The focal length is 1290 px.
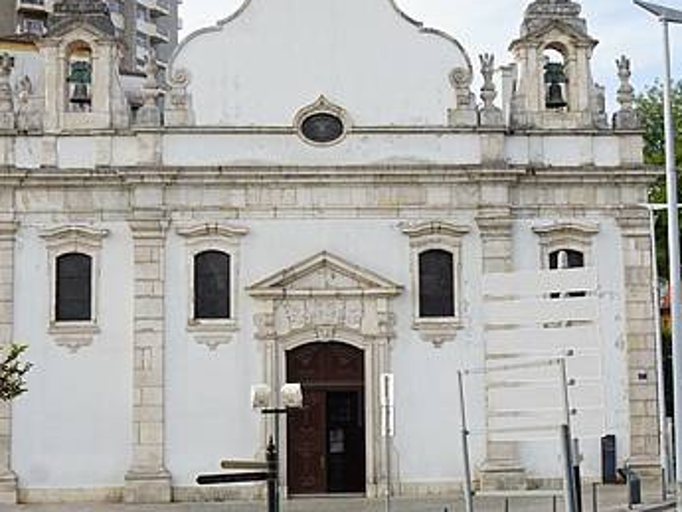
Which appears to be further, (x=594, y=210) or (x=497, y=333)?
(x=594, y=210)

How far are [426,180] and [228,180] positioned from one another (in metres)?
4.80

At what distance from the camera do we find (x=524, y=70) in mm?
32726

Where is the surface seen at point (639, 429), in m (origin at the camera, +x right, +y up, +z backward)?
(7.21, -4.20, -31.04)

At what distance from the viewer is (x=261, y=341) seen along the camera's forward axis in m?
30.9

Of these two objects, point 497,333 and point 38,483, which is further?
point 38,483

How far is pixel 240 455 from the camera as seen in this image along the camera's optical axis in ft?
100

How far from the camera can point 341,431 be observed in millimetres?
31325

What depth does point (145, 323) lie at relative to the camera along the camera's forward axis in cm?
3081

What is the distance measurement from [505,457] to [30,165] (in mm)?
13469

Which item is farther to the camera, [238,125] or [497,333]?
[238,125]

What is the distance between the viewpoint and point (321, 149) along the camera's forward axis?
3163cm

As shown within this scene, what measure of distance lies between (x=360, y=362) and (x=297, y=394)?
487 inches

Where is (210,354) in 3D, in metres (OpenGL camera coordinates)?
(-3.12, -2.36, -30.96)

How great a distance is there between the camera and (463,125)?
3169cm

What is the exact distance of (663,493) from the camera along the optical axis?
28.5 meters

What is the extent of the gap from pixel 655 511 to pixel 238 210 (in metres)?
12.1

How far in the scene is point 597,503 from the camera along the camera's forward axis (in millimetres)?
27581

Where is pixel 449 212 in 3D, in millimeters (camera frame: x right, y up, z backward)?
(2661, 1065, -31538)

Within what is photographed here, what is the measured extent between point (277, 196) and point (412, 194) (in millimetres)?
3279

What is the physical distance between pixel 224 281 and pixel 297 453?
4.50 m
